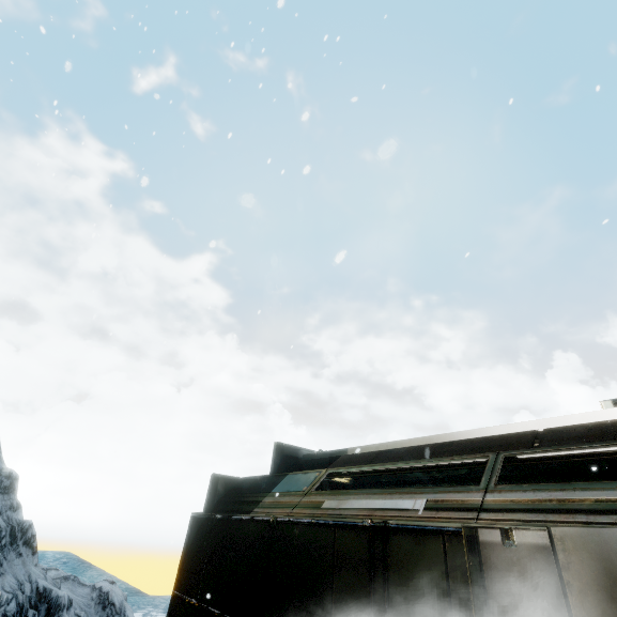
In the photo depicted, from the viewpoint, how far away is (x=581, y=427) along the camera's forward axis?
5394mm

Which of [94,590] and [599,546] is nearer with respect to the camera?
[599,546]

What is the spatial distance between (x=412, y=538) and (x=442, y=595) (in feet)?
1.87

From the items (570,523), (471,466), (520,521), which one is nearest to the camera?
(570,523)

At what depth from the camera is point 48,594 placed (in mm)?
9232

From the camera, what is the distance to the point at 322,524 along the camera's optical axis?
522cm

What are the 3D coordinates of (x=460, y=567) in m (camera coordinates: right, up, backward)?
(1.57, -2.68, -3.54)

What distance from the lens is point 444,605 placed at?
352 cm

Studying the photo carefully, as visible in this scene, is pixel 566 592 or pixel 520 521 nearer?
pixel 566 592

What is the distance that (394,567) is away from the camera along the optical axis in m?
4.09

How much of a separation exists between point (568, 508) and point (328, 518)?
3.32 metres

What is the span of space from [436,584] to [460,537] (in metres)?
0.55

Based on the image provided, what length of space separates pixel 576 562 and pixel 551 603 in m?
0.67

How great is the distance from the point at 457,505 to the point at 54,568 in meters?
14.4

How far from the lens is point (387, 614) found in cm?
394

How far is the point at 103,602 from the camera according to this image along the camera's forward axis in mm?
11318

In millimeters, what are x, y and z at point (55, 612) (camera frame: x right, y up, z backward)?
(-6186, -7502, -8908)

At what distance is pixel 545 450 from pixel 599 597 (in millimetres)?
1967

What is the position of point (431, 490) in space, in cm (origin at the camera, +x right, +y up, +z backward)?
(173, -255, -477)

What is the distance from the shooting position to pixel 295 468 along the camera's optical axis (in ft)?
33.1

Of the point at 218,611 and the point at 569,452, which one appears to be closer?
the point at 569,452

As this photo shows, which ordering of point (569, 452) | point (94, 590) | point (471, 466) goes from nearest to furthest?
1. point (569, 452)
2. point (471, 466)
3. point (94, 590)

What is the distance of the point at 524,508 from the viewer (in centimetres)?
365
